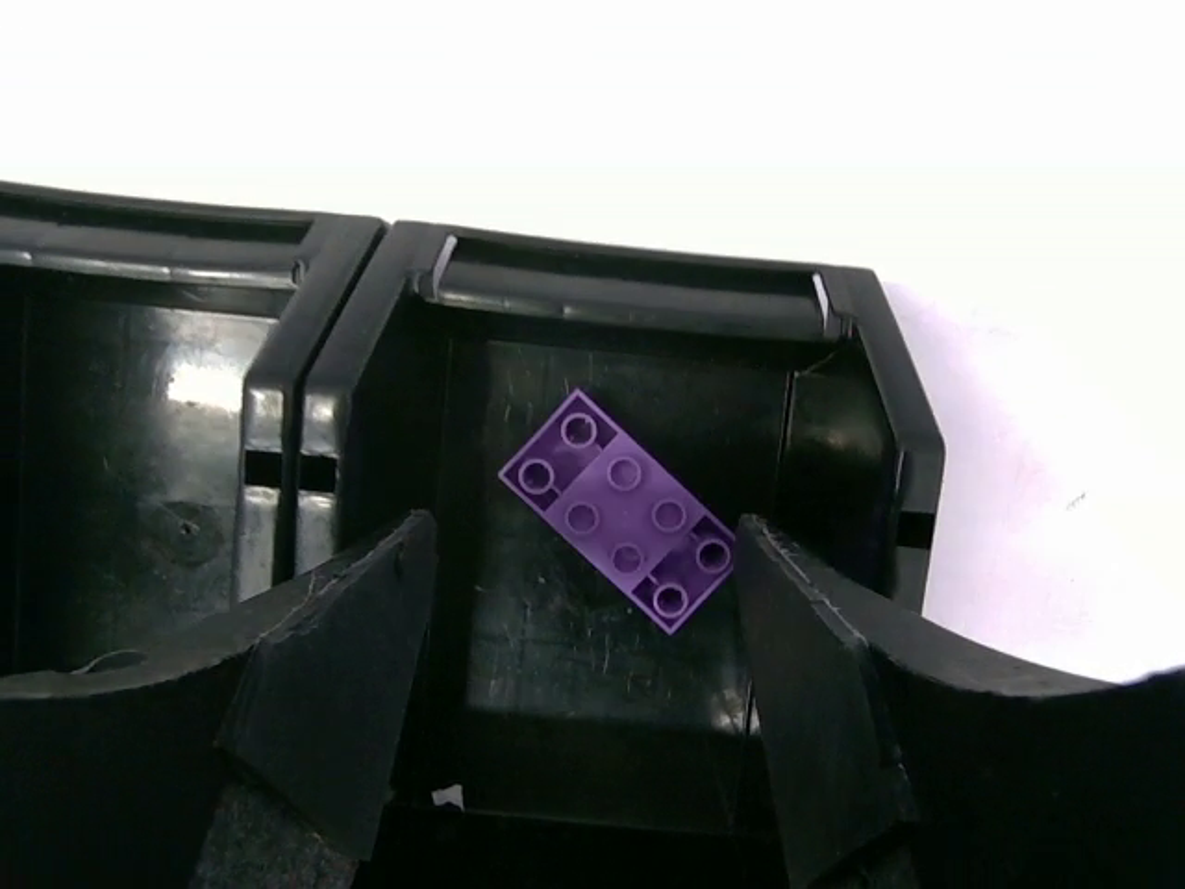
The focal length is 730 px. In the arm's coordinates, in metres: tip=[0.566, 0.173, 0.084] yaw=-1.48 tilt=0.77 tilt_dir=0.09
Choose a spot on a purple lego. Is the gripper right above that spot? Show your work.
Purple lego: pixel (582, 473)
Where the gripper would land: (587, 495)
Gap right in the image ≈ -0.002 m
Gap up in the image ≈ 0.005 m
Image right, in the arm's axes = (cos(yaw), sin(yaw)) = (cos(-1.48), sin(-1.48)) = (0.091, -0.996)
Image up, in the arm's axes = (-sin(yaw), cos(yaw)) = (0.996, 0.091)
Move = gap right × image right + gap up × image up = -0.002 × (0.091, -0.996) + 0.005 × (0.996, 0.091) = (0.005, 0.002) m
Goal = tip + move = (0.566, 0.173) + (0.005, 0.002) = (0.571, 0.175) m
Length of the move = √(0.005² + 0.002²) = 0.005 m
Lined up (within 0.02 m)? 0.005 < 0.02, so yes
